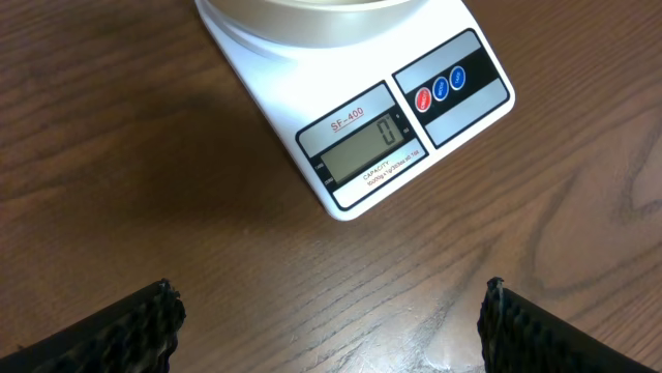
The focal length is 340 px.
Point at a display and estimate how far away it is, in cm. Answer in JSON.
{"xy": [366, 145], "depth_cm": 20.5}
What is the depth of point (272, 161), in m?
0.215
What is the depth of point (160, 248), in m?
0.200
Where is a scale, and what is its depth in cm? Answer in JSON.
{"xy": [375, 104], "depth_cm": 20.7}
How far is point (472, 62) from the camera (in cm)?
22.0
